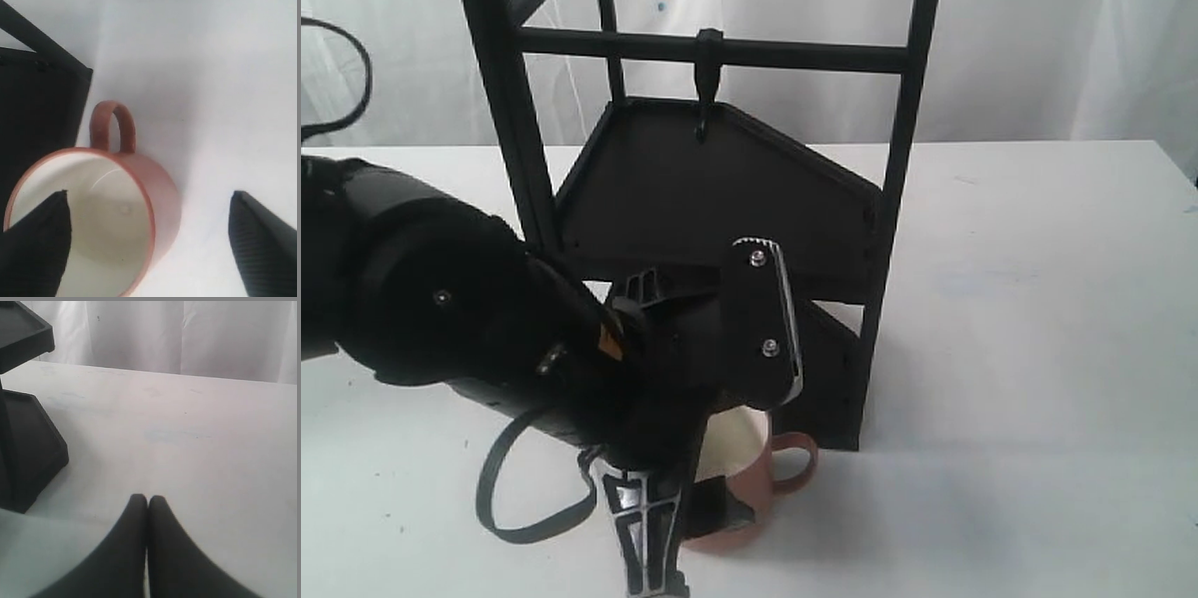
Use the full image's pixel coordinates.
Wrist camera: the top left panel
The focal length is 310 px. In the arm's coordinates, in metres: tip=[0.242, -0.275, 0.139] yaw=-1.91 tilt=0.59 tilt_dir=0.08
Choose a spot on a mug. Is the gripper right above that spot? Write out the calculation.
Mug: at (162, 196)
Going straight down, the gripper lands at: (189, 200)
Offset right in the picture ~ -0.008 m
Offset up in the picture ~ 0.005 m
Picture right, in the arm's axes = (cos(yaw), sin(yaw)) = (cos(-1.91), sin(-1.91)) = (-0.333, -0.943)
Picture up, in the arm's axes = (-sin(yaw), cos(yaw)) = (0.943, -0.333)
Move = offset right * picture right + offset up * picture up = -0.008 * (-0.333, -0.943) + 0.005 * (0.943, -0.333) = (0.007, 0.006) m
Goal = tip + move = (0.242, -0.275) + (0.007, 0.006) = (0.249, -0.269) m
Length of the move = sqrt(0.007**2 + 0.006**2) = 0.009 m
Lined up (within 0.02 m)? 0.009 < 0.02, so yes
